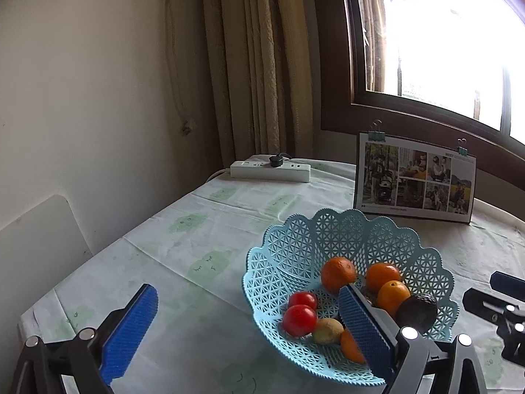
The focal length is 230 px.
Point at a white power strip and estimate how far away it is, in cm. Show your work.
Pixel: (253, 170)
Edges: (230, 166), (309, 171)
Apparent size = √((309 − 230)² + (171 − 166)²) = 79 px
True size ≈ 18.5 cm
Depth = focal length × true size ÷ apparent size = 230 × 18.5 ÷ 79 = 53.9 cm
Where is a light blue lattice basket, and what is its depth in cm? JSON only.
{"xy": [294, 251], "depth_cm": 25.9}
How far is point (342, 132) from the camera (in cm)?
75.6
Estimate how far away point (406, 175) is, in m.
0.33
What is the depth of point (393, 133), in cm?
63.9
